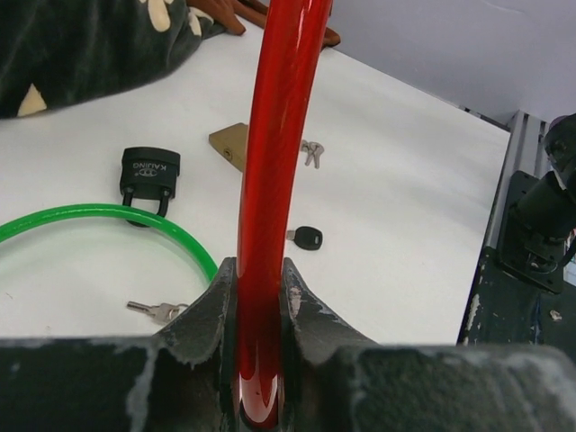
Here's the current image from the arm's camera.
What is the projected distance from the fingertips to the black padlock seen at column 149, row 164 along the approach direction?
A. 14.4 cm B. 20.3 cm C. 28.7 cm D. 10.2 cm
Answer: B
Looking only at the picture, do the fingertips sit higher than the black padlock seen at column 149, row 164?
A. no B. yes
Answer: A
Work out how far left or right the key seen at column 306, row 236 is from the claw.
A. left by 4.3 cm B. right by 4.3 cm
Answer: B
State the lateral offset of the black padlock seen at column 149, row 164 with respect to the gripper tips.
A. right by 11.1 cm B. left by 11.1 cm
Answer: B
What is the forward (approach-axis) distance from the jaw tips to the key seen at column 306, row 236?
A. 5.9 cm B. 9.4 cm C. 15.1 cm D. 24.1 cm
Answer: C
